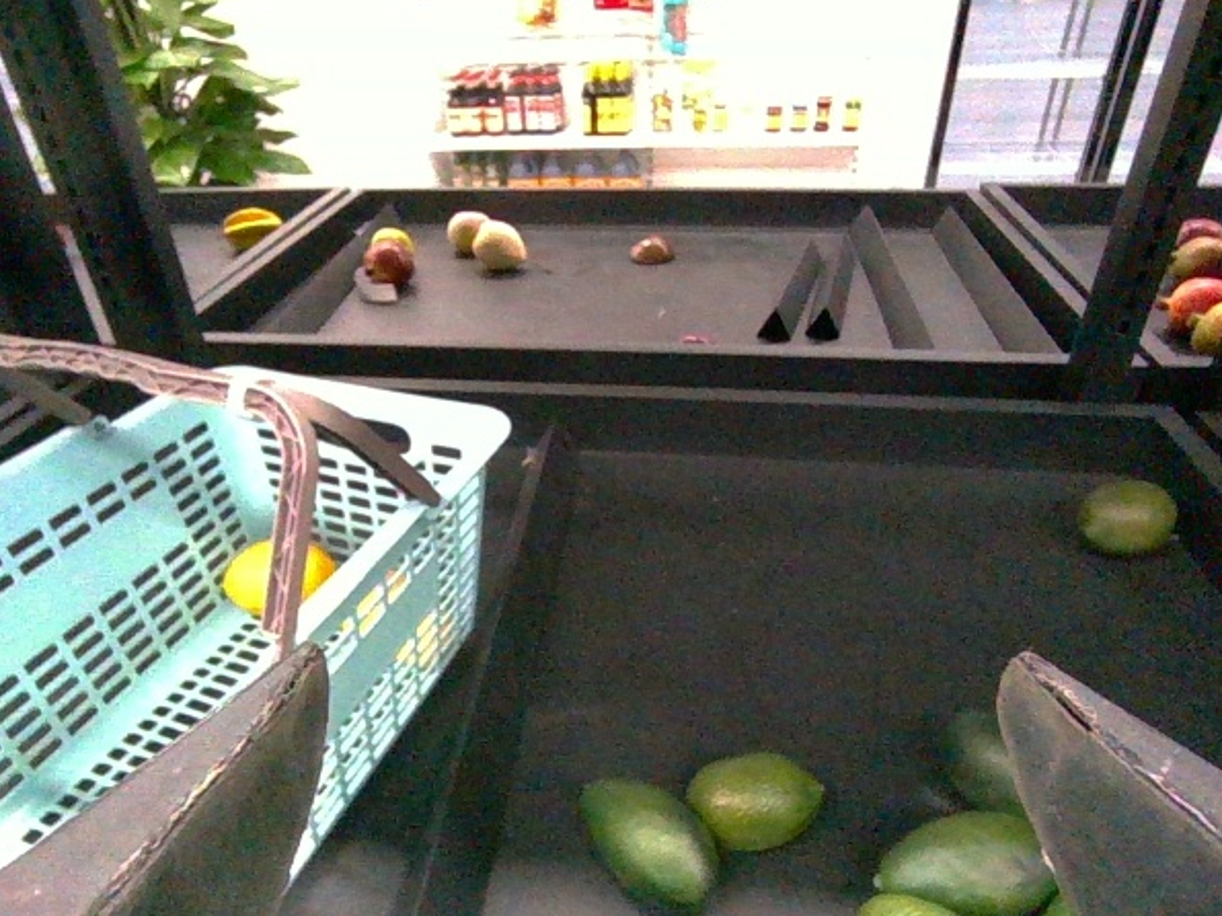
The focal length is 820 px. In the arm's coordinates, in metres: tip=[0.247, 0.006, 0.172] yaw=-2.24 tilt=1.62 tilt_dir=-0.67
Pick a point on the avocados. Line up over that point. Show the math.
Avocados: pixel (754, 799)
Going straight down, the gripper lands: below the picture
Gap right in the picture ≈ 0.080 m
Gap up in the picture ≈ 0.285 m
Picture right, in the arm's axes = (cos(yaw), sin(yaw)) = (cos(-2.24), sin(-2.24)) = (-0.620, -0.784)
Picture up, in the arm's axes = (-sin(yaw), cos(yaw)) = (0.784, -0.620)
Move = gap right × picture right + gap up × picture up = 0.080 × (-0.620, -0.784) + 0.285 × (0.784, -0.620) = (0.174, -0.239) m
Target = tip + move = (0.247, 0.006) + (0.174, -0.239) = (0.421, -0.233) m
Distance to move = √(0.174² + (-0.239)²) = 0.296 m
Lined up before moving (within 0.02 m)? 0.296 ≥ 0.02, so no
